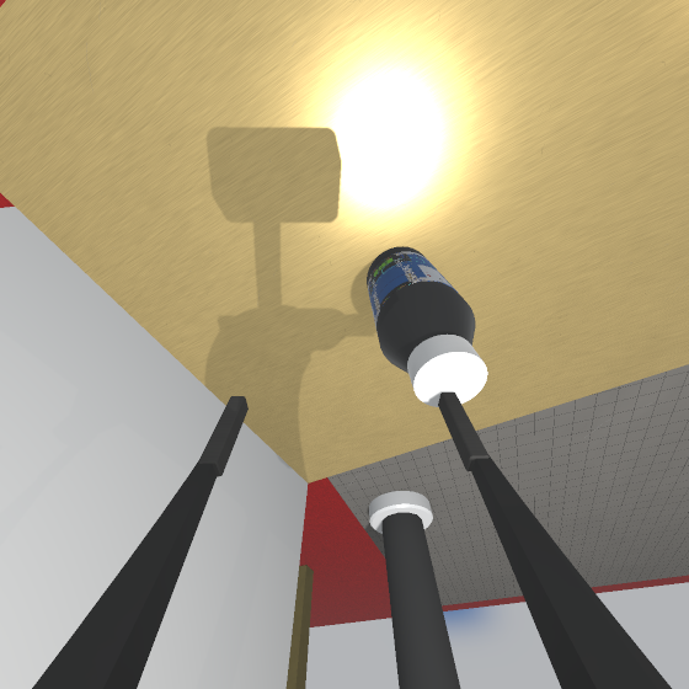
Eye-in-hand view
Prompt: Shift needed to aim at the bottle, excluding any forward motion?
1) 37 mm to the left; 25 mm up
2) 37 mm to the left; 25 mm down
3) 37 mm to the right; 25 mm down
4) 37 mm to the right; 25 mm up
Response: 4

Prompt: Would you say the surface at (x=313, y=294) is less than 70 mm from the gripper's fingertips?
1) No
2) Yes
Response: 1

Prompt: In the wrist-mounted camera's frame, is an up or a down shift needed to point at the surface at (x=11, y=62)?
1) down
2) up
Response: 2

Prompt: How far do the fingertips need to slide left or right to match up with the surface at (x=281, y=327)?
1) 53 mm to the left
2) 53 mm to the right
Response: 1

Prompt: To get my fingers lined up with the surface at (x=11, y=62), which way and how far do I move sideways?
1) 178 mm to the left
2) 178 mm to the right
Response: 1

